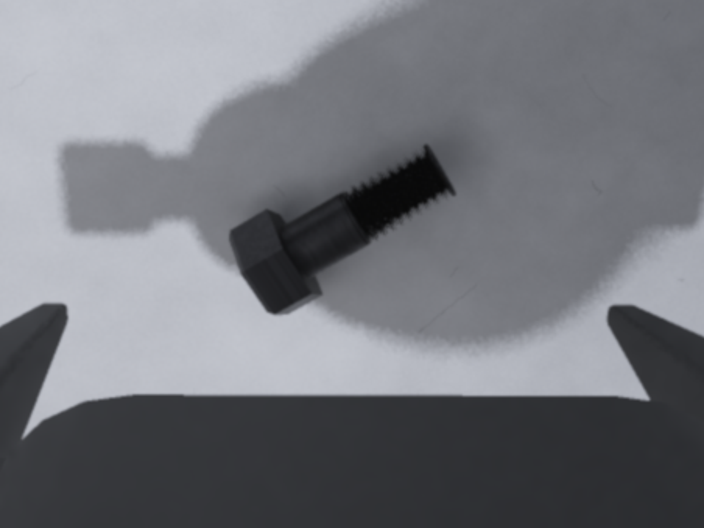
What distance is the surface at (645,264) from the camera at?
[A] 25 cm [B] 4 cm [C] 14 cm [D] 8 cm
[A] 25 cm
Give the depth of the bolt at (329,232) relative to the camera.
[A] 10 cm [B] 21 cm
[B] 21 cm
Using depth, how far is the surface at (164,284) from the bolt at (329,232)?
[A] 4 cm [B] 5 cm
[B] 5 cm
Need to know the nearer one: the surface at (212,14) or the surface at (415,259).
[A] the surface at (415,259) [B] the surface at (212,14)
[B] the surface at (212,14)
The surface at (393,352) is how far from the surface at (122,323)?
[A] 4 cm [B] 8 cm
[B] 8 cm
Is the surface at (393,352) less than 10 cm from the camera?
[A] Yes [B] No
[B] No
